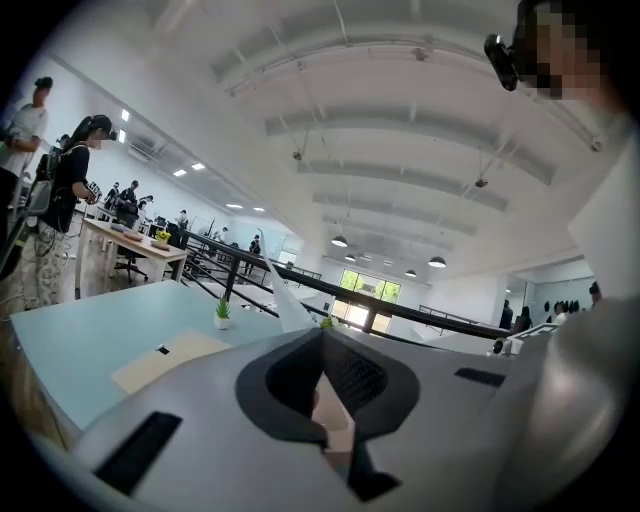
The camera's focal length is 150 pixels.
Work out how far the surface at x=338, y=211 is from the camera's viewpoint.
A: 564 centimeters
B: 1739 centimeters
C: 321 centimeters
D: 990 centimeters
A
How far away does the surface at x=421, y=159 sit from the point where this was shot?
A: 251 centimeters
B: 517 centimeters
A
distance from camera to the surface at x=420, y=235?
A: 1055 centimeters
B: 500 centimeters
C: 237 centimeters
B
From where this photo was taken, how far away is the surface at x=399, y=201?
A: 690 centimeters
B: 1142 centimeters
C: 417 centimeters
C
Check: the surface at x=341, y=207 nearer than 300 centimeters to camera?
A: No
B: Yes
A
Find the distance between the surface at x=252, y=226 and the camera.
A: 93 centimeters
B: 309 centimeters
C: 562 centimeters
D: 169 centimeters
C
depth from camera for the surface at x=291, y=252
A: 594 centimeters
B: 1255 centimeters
A
